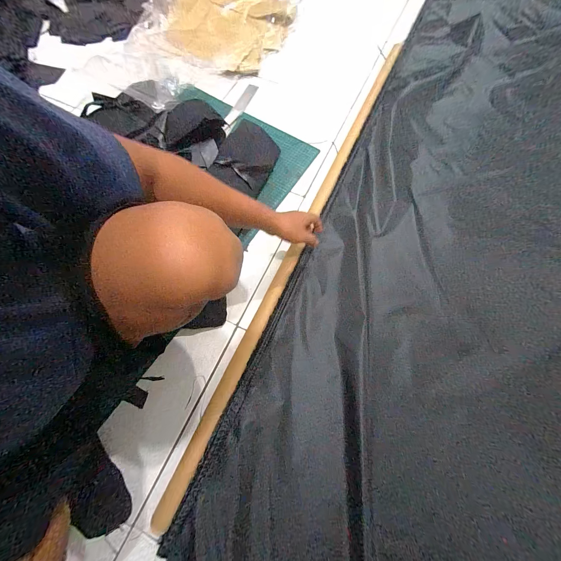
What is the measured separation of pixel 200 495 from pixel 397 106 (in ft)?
3.698

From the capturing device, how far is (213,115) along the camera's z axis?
68.8 cm

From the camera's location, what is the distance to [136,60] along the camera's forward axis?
2.285 feet

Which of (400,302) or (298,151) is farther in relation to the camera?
(298,151)

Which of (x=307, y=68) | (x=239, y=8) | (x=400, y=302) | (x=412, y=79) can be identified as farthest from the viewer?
(x=307, y=68)

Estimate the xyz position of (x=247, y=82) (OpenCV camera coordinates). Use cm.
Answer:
(-11.6, -69.5, 88.3)

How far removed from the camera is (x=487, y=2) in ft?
3.380

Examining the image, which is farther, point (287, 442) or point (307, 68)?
point (307, 68)

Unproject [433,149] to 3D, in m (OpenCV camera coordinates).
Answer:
(0.469, -0.401, 0.767)

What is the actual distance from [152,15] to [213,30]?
0.215 m

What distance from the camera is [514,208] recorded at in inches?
26.09

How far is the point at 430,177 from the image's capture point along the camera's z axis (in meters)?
0.734

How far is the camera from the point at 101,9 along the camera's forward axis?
93.6 cm

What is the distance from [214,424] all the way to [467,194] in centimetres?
86.5

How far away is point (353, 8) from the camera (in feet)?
4.052

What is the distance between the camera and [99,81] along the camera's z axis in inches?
27.71

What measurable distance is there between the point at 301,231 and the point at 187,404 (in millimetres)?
431

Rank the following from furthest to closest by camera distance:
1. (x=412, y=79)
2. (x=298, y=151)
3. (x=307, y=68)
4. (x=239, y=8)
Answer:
(x=307, y=68)
(x=239, y=8)
(x=412, y=79)
(x=298, y=151)

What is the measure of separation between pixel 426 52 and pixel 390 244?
81.3 centimetres

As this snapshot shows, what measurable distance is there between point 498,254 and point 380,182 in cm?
34.2

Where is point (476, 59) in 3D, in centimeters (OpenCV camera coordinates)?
(70.6, -79.8, 90.6)

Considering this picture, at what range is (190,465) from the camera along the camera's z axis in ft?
1.556

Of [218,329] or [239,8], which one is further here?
[239,8]
